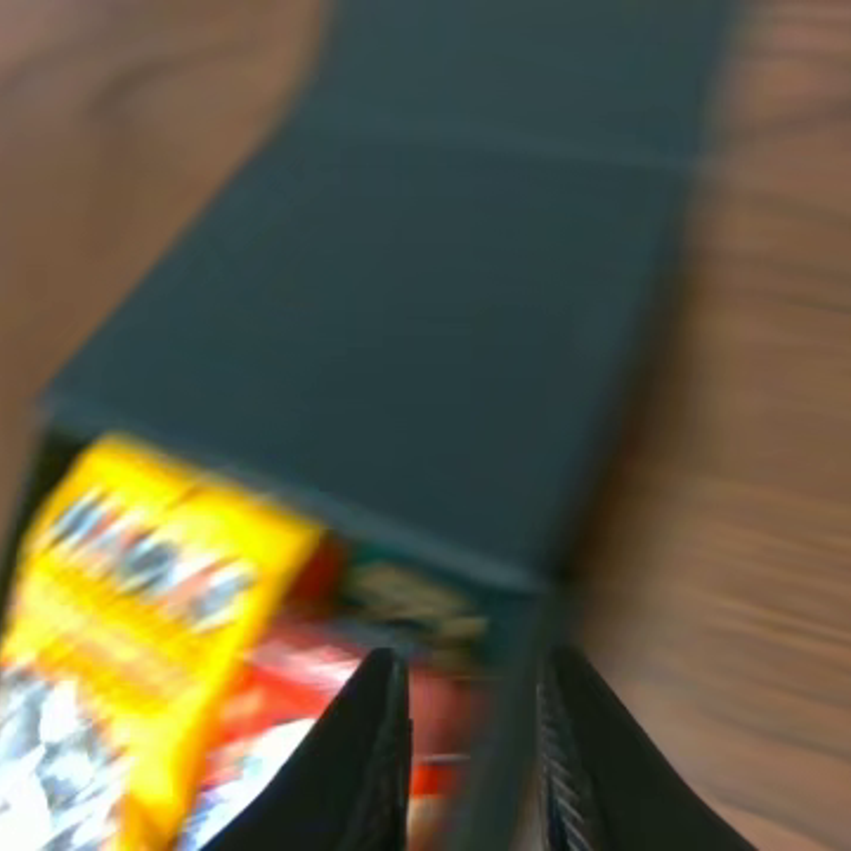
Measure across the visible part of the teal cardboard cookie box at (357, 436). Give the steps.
Real span ≈ 20.5 cm
Opposite edges: (76, 354), (589, 504)
Apparent span = √((589 - 76)² + (504 - 354)²) = 534 px
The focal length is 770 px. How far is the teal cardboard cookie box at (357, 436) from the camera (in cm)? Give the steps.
Distance from the camera = focal length · real span / apparent span = 770 · 20.5 / 534 = 29.6 cm
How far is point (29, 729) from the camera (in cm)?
25.3
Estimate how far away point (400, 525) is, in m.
0.233
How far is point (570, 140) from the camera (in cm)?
31.9
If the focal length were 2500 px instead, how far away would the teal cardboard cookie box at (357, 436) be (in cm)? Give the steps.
Distance from the camera = focal length · real span / apparent span = 2500 · 20.5 / 534 = 96.0 cm
